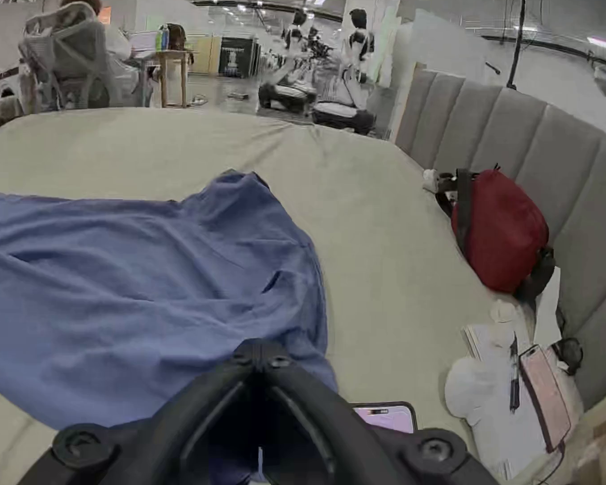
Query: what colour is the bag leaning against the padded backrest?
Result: red with black parts
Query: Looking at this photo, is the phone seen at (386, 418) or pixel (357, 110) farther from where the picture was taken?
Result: pixel (357, 110)
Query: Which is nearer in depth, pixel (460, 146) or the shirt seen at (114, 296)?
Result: shirt seen at (114, 296)
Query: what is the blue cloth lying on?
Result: a pale beige padded surface
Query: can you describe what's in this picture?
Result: a dark gripper reaches over a pale bed-like surface with a cloth, a bag, phones and a pen on it, and there are robots and a person sitting in a chair in the large room behind.
